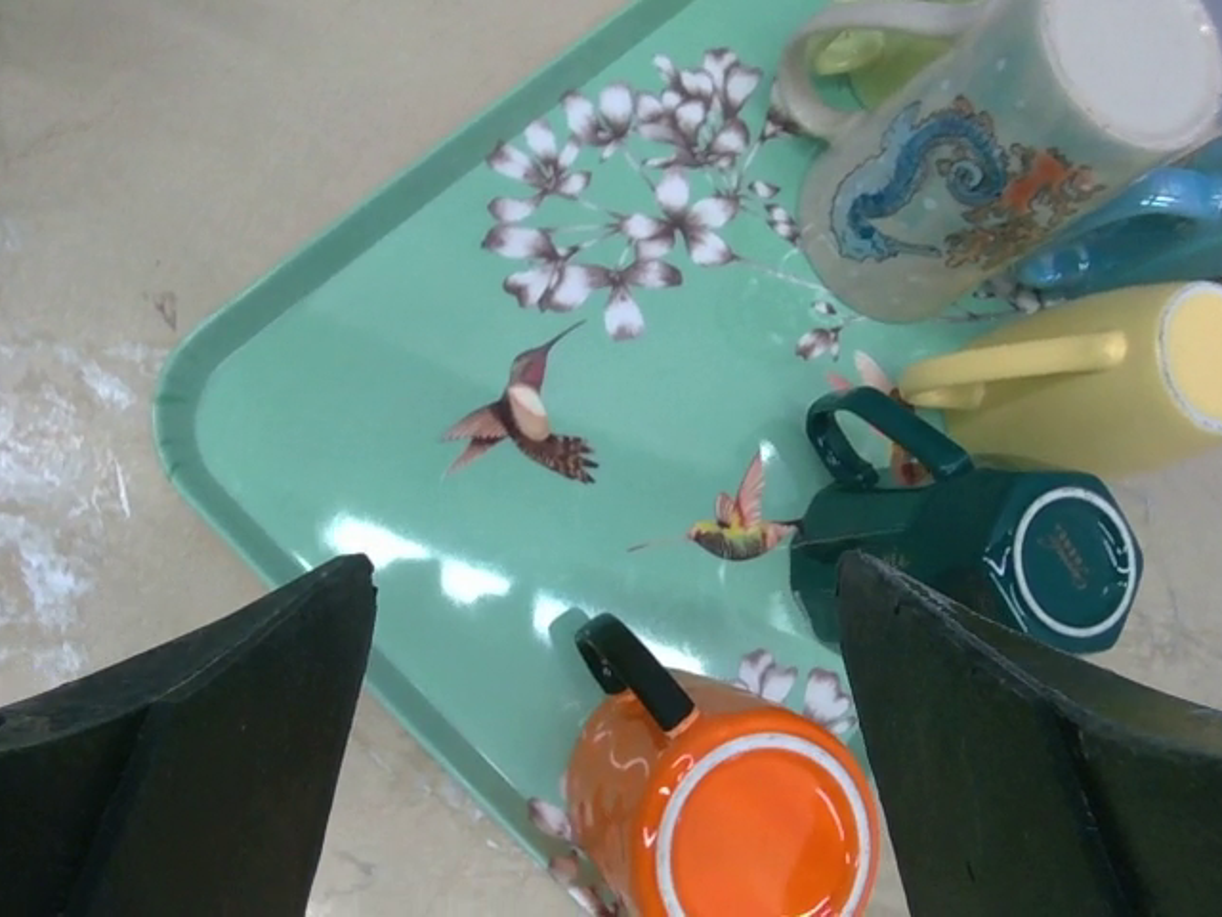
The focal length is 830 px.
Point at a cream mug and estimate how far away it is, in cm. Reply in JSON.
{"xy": [1119, 381], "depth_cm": 30.1}
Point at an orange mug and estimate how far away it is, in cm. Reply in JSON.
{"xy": [720, 807], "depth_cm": 24.7}
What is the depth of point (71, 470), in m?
0.296
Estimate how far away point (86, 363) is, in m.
0.302
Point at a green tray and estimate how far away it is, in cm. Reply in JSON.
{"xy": [338, 367], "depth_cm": 32.1}
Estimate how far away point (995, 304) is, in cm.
40.3
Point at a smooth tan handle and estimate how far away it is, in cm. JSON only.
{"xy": [946, 381], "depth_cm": 33.5}
